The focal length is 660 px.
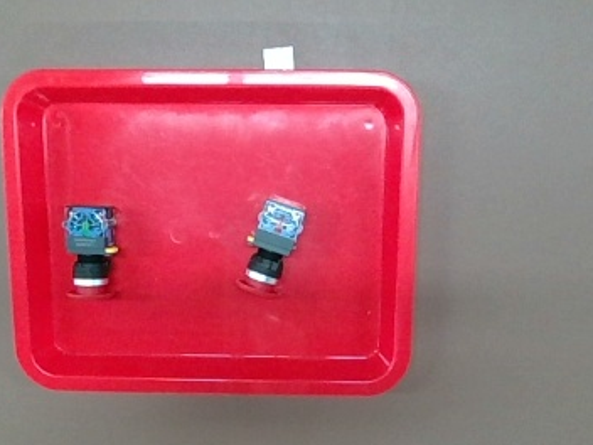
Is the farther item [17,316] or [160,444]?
[160,444]

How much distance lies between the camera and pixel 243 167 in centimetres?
54.8

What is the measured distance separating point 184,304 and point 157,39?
21.9 cm

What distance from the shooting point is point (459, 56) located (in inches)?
21.34

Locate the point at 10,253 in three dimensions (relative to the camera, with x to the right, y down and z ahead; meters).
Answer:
(-0.234, 0.026, 0.527)

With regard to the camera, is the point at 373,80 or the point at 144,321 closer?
the point at 373,80

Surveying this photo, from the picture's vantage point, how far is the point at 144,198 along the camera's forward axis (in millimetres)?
549

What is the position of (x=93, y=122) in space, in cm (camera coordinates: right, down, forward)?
(-16.8, -8.2, 54.3)

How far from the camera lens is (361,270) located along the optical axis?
55.7cm

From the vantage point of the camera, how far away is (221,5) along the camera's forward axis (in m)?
0.536

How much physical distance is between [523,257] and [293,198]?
0.660ft

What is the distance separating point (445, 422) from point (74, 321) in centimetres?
33.8

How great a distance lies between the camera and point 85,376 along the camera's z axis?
541mm

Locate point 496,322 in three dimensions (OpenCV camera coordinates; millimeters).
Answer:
(172, 87, 563)

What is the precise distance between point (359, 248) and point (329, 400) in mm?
137

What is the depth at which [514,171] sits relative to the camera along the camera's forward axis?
552 mm

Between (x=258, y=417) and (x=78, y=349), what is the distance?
16.9 cm

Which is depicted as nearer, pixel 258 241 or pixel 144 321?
pixel 258 241

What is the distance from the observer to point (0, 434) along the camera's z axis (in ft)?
1.864

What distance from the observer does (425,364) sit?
565 mm

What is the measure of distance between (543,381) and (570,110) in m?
0.232
